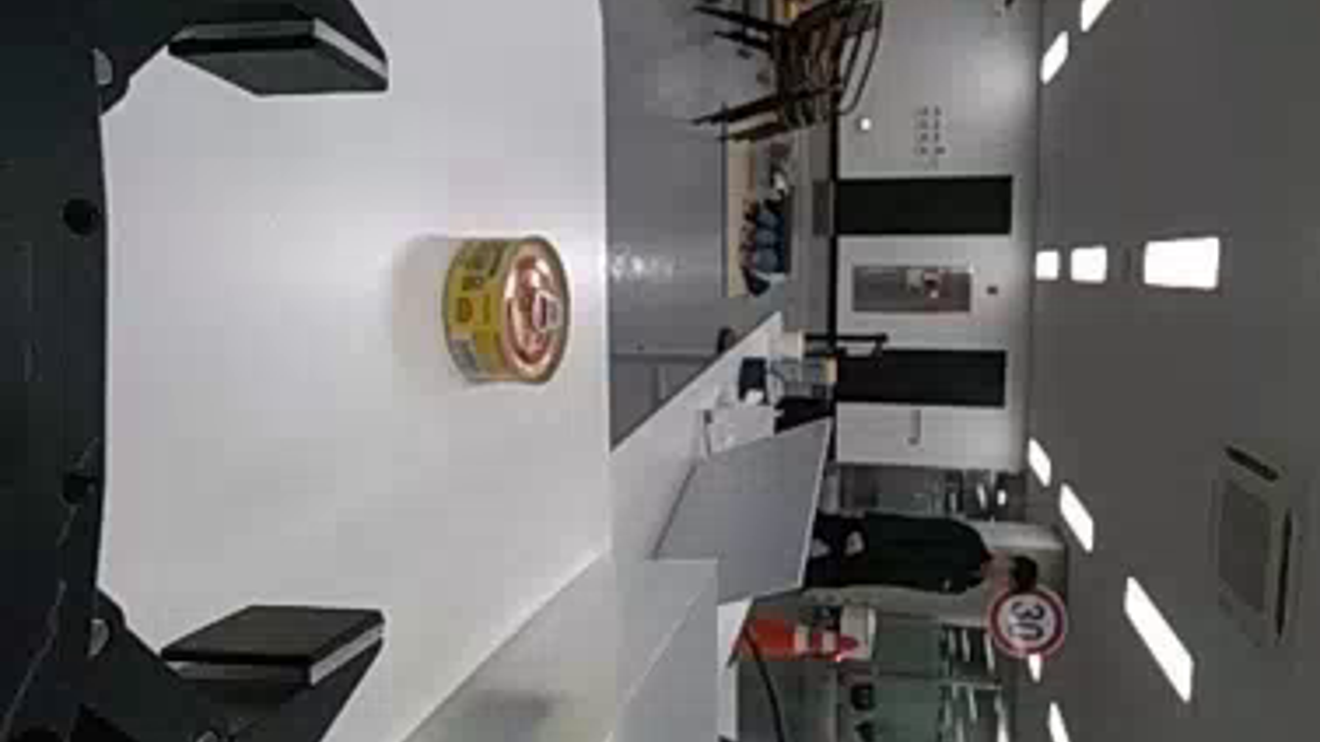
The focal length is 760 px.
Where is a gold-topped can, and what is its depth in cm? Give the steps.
Pixel: (509, 295)
Edge pixels: (507, 243), (507, 379)
Size in pixels = 379 - 243 = 136 px
Real size ~ 6.8 cm
Depth = focal length * real size / size in pixels = 760 * 6.8 / 136 = 38.0 cm
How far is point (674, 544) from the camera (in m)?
1.049
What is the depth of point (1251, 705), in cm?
367.3
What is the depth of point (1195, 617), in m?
4.384
